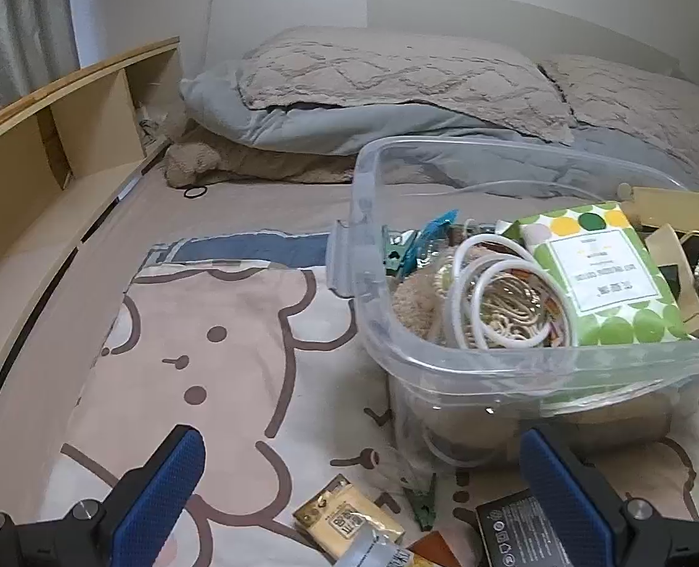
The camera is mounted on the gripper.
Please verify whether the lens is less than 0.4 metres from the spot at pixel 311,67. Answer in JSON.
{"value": false}

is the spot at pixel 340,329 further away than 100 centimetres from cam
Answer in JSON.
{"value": false}

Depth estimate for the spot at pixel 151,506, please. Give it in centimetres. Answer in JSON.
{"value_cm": 7.0}

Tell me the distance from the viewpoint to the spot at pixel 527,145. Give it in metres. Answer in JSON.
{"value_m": 0.330}

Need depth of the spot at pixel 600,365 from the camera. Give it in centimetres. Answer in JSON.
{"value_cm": 15.6}

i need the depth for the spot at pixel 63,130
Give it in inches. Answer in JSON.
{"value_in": 27.9}

